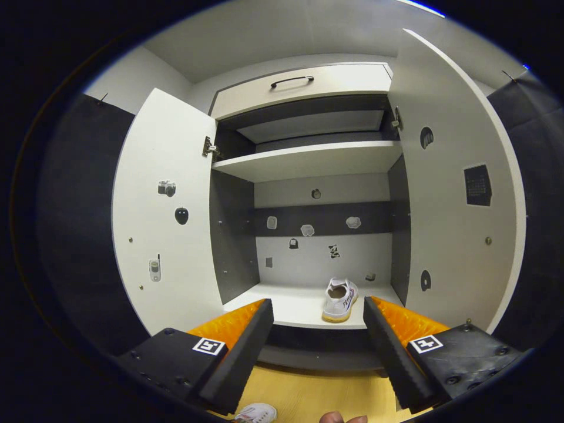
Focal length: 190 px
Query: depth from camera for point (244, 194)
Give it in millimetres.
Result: I'd estimate 659 millimetres.
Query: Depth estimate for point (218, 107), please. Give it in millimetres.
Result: Roughly 448 millimetres from the viewpoint.
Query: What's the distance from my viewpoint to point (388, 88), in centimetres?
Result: Looks like 30.8 centimetres.
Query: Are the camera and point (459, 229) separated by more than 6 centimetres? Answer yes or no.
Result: yes
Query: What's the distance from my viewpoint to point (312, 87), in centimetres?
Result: It's about 36.9 centimetres away.
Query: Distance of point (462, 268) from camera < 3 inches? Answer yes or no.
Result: no
